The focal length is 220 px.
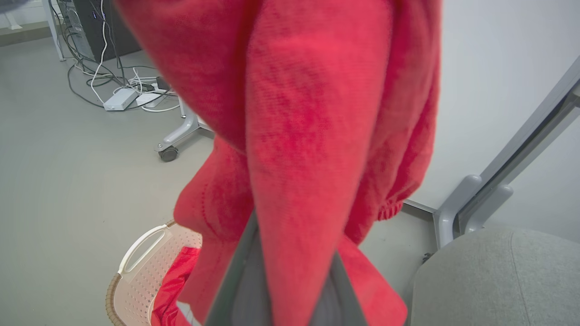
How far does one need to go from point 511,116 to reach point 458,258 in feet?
1.134

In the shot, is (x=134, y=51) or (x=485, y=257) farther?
(x=134, y=51)

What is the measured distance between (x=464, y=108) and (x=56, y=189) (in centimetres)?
119.5

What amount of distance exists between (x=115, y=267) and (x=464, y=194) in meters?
0.947

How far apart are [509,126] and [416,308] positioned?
0.444m

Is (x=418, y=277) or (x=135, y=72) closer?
(x=418, y=277)

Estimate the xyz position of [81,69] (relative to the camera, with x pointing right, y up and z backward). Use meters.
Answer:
(-1.319, 0.589, -1.346)

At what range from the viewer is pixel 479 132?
19.88 inches

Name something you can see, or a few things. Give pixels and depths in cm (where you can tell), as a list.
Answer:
- power block (120, 99): 108.6 cm
- seat (494, 276): 28.6 cm
- red fabric (312, 136)
- cream basket (136, 262): 42.0 cm

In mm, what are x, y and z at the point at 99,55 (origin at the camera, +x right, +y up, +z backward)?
(-1222, 687, -1378)

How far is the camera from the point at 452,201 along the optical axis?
2.074 feet

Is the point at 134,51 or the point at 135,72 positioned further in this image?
the point at 134,51

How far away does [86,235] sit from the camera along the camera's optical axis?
1.925 feet

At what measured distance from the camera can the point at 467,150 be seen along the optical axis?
0.538 m

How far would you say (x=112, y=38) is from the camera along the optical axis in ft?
4.463

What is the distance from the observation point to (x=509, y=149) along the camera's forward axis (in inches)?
19.66

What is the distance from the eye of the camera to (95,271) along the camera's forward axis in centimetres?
52.2

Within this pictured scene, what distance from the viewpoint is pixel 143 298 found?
435 mm
